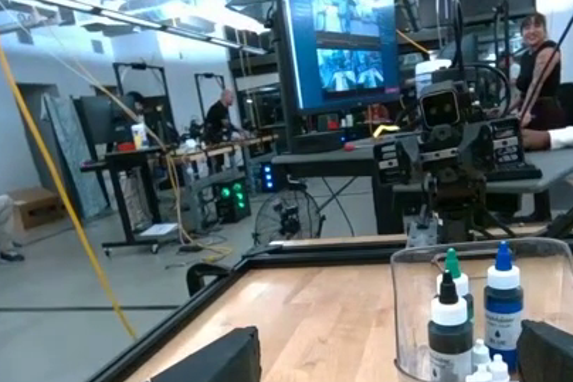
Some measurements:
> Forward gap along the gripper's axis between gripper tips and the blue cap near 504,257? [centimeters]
26.6 cm.
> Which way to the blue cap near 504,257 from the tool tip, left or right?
Right.
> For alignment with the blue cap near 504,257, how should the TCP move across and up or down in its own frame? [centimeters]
Right 12.5 cm; down 7.9 cm.
